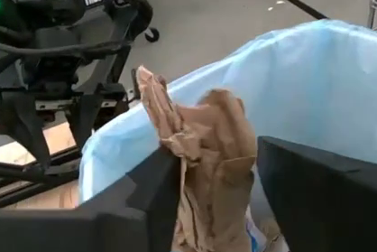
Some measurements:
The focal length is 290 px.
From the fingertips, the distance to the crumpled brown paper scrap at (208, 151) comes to 0.5 inches.
